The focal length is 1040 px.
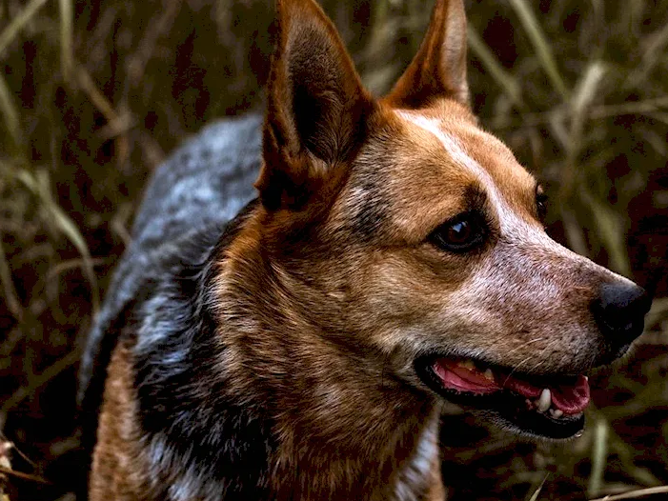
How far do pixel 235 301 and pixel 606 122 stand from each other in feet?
8.18

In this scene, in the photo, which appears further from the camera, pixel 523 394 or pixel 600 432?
pixel 600 432

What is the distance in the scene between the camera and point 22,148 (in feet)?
13.1

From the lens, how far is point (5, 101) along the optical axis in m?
3.81

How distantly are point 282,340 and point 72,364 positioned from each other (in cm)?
176

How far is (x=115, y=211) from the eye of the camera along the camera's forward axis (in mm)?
4565

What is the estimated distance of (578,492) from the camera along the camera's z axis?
11.9 feet

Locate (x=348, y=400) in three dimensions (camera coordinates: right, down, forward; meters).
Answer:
(0.04, 0.38, 2.64)

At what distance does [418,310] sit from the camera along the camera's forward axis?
2.49 metres

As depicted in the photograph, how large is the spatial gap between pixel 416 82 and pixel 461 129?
0.28 meters

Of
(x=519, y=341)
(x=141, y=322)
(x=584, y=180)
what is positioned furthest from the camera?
(x=584, y=180)

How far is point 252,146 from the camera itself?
409cm

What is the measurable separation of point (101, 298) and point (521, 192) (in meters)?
2.23

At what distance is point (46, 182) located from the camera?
4033mm

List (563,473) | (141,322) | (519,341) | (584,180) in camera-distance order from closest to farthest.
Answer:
(519,341) → (141,322) → (563,473) → (584,180)

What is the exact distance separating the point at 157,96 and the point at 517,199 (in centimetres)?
262

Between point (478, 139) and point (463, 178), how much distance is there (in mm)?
245

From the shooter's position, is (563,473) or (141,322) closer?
(141,322)

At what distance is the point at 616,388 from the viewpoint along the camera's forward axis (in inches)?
168

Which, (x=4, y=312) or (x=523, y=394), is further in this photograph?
(x=4, y=312)

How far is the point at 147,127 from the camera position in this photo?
4.98 m

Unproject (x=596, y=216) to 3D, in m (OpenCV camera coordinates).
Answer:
(1.08, -0.14, 4.23)

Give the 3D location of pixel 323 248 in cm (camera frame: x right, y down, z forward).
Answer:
(-3, -1, 262)
